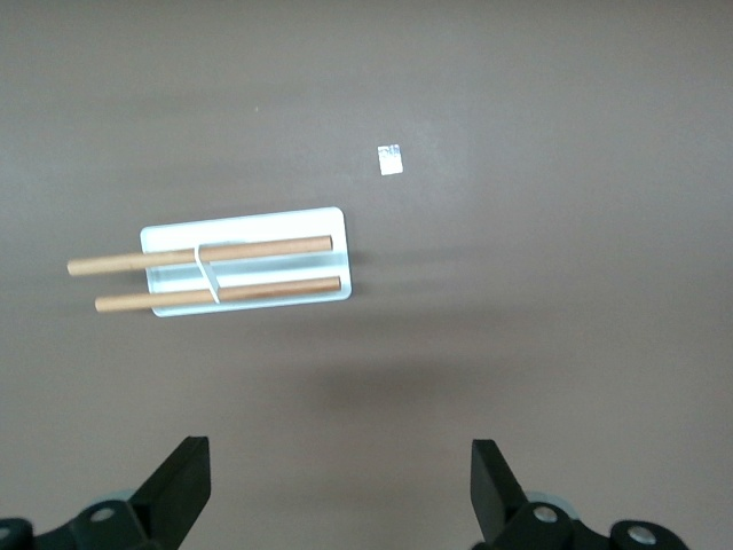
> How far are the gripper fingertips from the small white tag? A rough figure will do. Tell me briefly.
About 395 mm straight-line.
